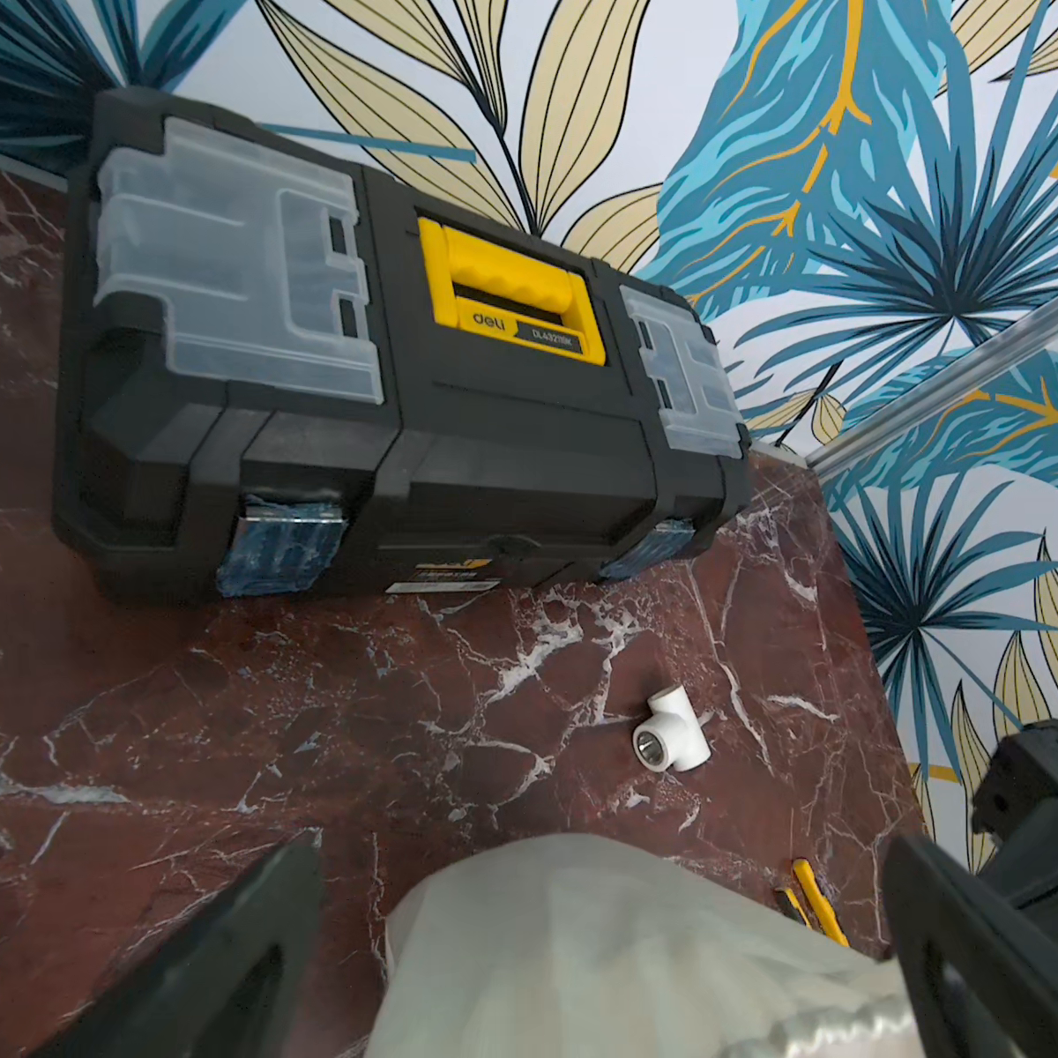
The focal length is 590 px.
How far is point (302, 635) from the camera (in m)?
0.38
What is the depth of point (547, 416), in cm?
33.7
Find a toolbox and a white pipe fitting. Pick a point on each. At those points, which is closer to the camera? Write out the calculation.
Toolbox: at (374, 398), depth ≈ 27.0 cm
White pipe fitting: at (667, 740), depth ≈ 48.7 cm
Comparison: 27.0 < 48.7
Answer: toolbox
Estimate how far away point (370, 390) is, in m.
0.27
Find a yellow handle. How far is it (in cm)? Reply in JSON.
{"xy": [803, 868], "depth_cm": 55.9}
